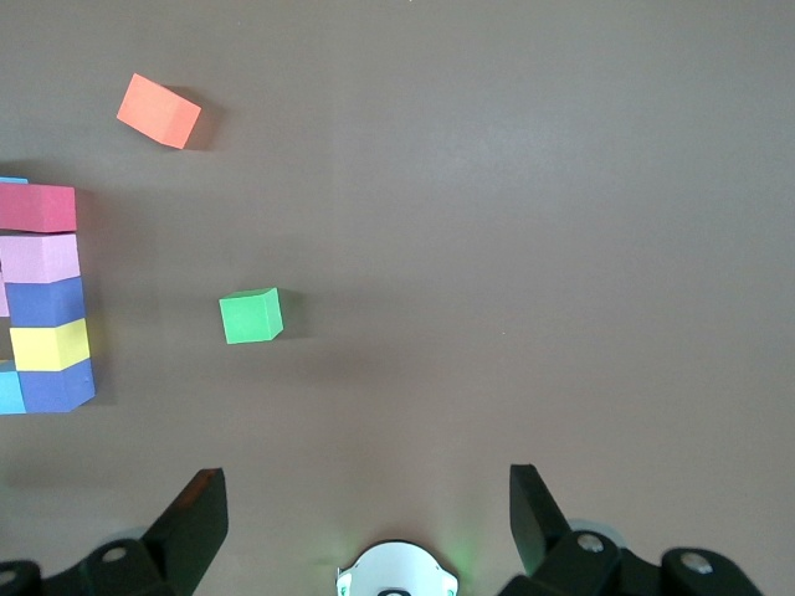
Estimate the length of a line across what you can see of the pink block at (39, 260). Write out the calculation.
Real size ≈ 6.1 cm
Edge pixels: (39, 235), (40, 282)
Size in pixels = √((40 − 39)² + (282 − 235)²) = 47 px
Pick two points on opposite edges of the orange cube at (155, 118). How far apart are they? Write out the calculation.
Real size ≈ 6.0 cm
Edge pixels: (147, 135), (169, 90)
Size in pixels = √((169 − 147)² + (135 − 90)²) = 50 px
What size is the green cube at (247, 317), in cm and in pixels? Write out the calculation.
Real size ≈ 7.5 cm
Edge pixels: (222, 321), (280, 312)
Size in pixels = √((280 − 222)² + (321 − 312)²) = 59 px
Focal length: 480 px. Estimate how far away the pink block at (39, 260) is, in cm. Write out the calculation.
Distance from the camera = focal length × real size ÷ size in pixels = 480 × 6.1 ÷ 47 = 62.3 cm
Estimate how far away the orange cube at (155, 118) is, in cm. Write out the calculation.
Distance from the camera = focal length × real size ÷ size in pixels = 480 × 6.0 ÷ 50 = 57.6 cm
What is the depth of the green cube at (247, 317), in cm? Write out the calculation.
Distance from the camera = focal length × real size ÷ size in pixels = 480 × 7.5 ÷ 59 = 61.0 cm
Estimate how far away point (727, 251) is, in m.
0.645
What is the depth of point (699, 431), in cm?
69.7
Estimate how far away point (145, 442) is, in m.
0.728
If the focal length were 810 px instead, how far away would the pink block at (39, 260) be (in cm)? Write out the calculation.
Distance from the camera = focal length × real size ÷ size in pixels = 810 × 6.1 ÷ 47 = 105.1 cm
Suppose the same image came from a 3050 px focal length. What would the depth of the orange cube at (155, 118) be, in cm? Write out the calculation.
Distance from the camera = focal length × real size ÷ size in pixels = 3050 × 6.0 ÷ 50 = 366.0 cm
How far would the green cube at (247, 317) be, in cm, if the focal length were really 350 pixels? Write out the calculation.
Distance from the camera = focal length × real size ÷ size in pixels = 350 × 7.5 ÷ 59 = 44.5 cm
